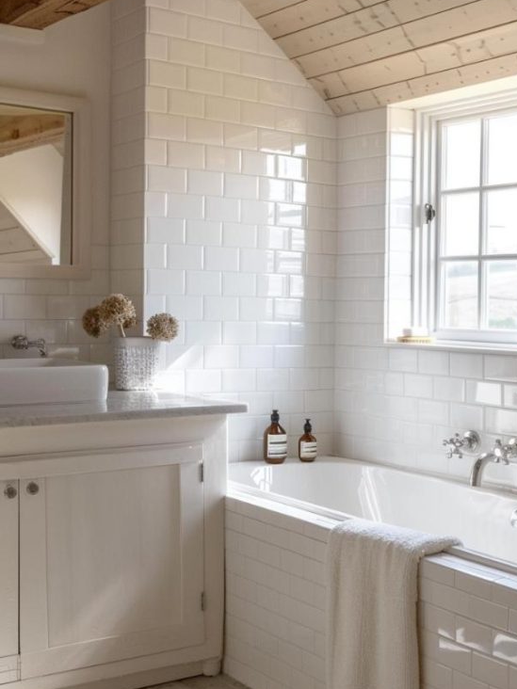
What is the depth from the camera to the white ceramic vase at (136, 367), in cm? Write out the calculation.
Edges: (136, 337), (136, 391)
Real size across the line of sight ≈ 20.8 cm
Apparent size = 391 - 337 = 54 px
Focal length ≈ 1060 px
Distance from the camera = focal length * real size / apparent size = 1060 * 20.8 / 54 = 408.3 cm
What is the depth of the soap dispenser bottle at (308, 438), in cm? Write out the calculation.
Edges: (307, 418), (307, 462)
Real size across the line of sight ≈ 18.9 cm
Apparent size = 462 - 418 = 44 px
Distance from the camera = focal length * real size / apparent size = 1060 * 18.9 / 44 = 455.3 cm
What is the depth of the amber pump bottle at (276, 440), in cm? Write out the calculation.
Edges: (275, 409), (275, 464)
Real size across the line of sight ≈ 23.0 cm
Apparent size = 464 - 409 = 55 px
Distance from the camera = focal length * real size / apparent size = 1060 * 23.0 / 55 = 443.3 cm
